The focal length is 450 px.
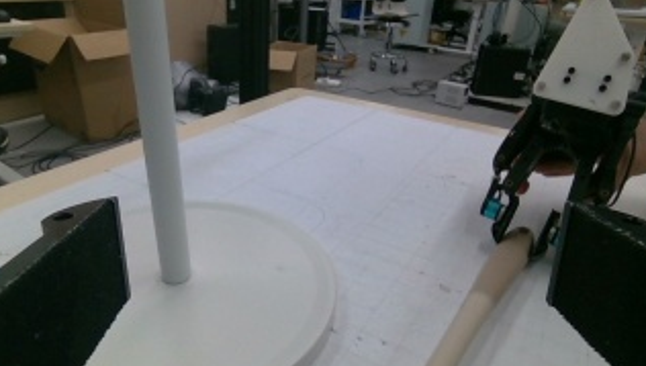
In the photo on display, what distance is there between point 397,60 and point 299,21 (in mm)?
932

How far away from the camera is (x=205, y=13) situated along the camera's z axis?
3092mm

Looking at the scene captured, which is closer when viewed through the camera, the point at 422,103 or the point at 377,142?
the point at 377,142

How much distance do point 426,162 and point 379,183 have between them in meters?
0.092

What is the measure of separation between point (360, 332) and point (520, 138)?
0.688 feet

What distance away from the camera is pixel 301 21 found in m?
3.449

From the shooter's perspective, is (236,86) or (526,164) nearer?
(526,164)

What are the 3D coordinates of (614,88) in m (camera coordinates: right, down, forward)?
(0.189, -0.061, 0.302)

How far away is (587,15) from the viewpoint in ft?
1.045

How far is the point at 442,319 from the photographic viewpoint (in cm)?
28.6

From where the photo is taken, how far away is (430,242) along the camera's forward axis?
36.9 centimetres

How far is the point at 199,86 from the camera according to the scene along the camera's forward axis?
2494 mm

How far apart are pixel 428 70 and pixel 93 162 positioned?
3722mm

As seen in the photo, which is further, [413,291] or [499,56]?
[499,56]

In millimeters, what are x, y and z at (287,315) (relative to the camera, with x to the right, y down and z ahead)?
(-22, 79, 262)

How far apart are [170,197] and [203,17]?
10.380ft

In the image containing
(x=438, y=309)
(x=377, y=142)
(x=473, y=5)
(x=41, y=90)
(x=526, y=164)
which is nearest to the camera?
(x=438, y=309)

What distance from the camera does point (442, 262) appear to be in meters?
0.344

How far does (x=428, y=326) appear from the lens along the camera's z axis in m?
0.280

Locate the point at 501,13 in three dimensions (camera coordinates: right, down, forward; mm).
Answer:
(1433, -1366, 3692)

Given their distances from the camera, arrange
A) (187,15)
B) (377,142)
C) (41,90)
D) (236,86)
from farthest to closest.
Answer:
(187,15), (236,86), (41,90), (377,142)

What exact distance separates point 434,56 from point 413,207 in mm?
4208

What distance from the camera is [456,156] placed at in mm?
554
